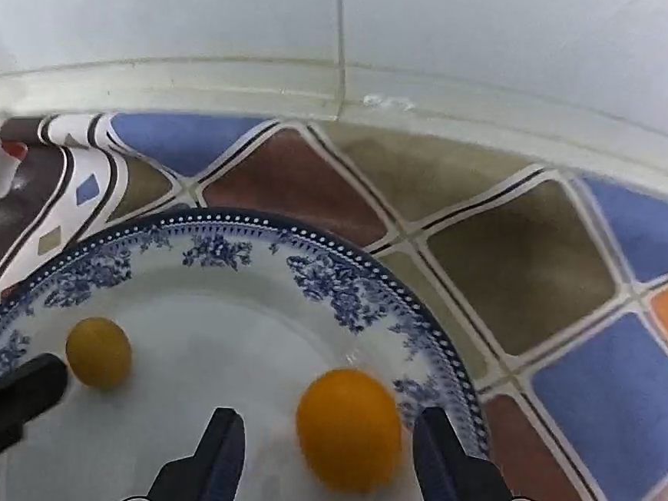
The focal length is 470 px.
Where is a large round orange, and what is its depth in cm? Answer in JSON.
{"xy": [349, 430], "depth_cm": 13.2}
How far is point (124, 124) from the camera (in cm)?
20.1
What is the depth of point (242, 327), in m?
0.18
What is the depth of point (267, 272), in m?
0.19
